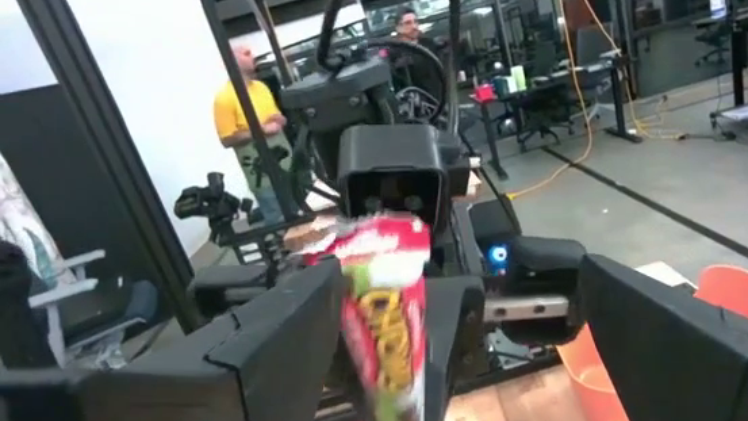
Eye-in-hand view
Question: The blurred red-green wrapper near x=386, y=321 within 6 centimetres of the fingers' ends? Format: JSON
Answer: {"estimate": true}

